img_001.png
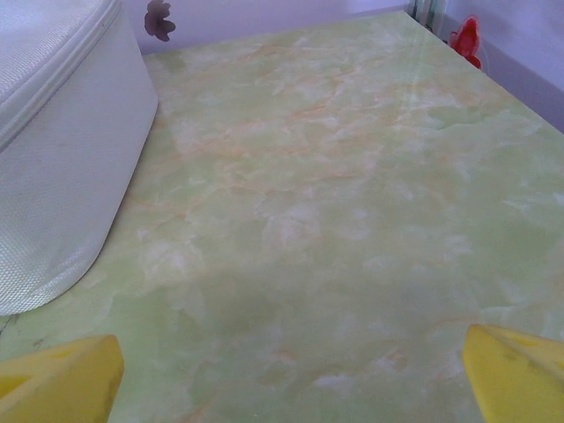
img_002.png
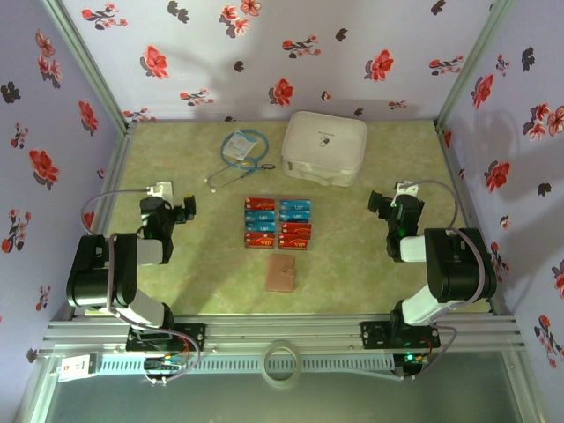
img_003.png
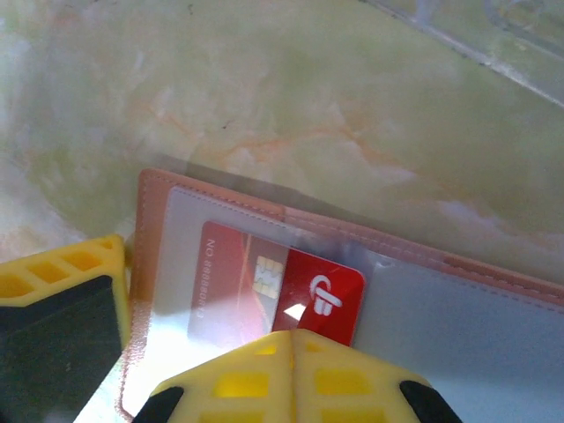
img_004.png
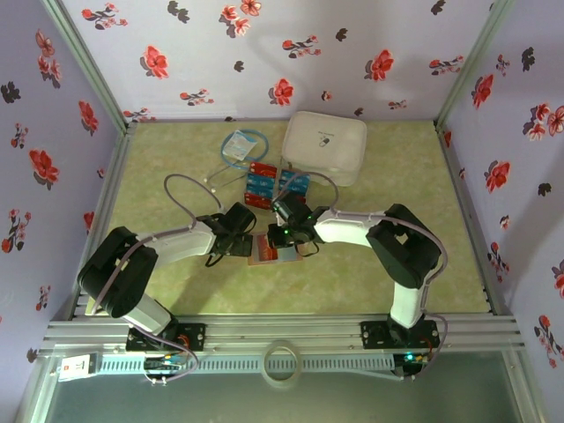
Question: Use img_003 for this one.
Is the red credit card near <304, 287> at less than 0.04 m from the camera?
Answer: No.

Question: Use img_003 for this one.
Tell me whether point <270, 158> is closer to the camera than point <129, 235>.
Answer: Yes.

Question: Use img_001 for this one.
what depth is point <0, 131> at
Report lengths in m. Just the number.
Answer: 0.134

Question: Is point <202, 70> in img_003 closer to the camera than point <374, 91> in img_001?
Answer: Yes.

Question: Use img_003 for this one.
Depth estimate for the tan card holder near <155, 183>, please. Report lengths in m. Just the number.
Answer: 0.125

